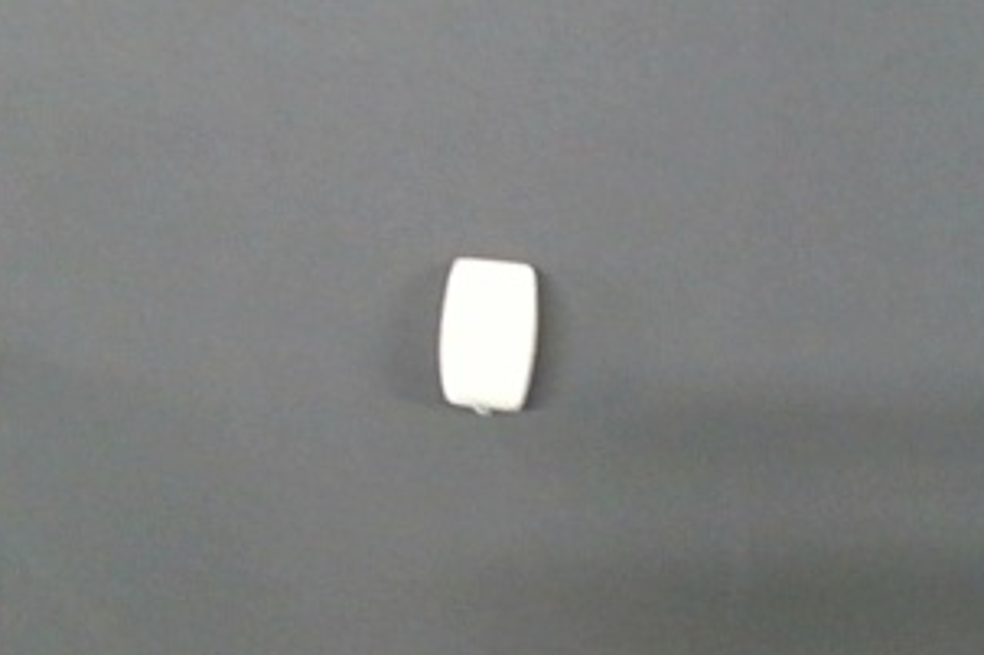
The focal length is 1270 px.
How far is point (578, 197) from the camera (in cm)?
52.9
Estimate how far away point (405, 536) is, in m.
0.569
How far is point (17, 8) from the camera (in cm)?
51.1
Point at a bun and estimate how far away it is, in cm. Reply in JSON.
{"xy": [490, 337], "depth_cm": 51.5}
